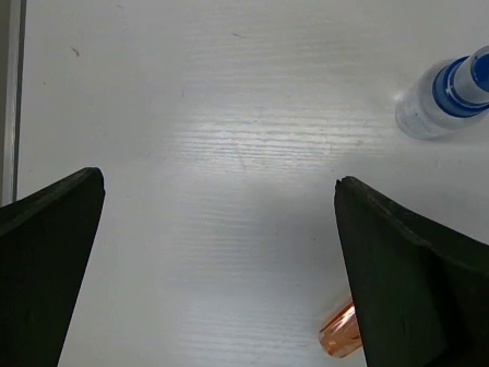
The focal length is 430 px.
Check: the small white blue-capped bottle seen at (455,94) lies to the left of the end effector?

Nope.

Advance the TCP 1 centimeter along its approach direction: would it remain short of the small white blue-capped bottle seen at (455,94)?

Yep.

